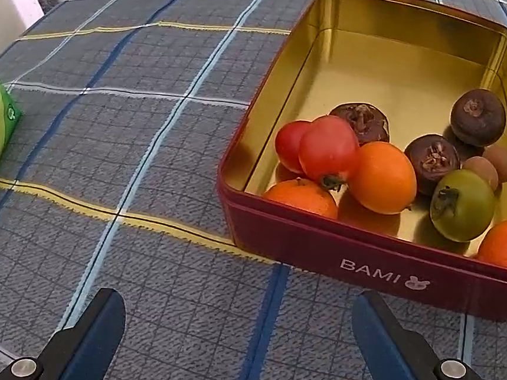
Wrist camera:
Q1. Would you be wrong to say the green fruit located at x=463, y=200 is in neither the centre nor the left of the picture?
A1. no

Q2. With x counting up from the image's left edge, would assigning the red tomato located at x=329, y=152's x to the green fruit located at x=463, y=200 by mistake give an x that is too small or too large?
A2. too small

